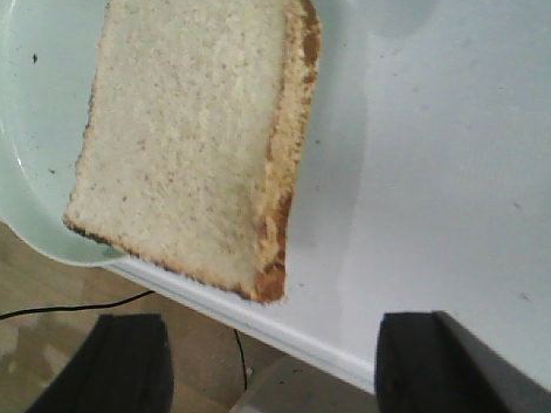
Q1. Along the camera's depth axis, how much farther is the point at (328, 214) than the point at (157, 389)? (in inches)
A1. 4.5

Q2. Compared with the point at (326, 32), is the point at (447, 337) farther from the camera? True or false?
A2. False.

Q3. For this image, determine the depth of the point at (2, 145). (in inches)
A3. 12.1

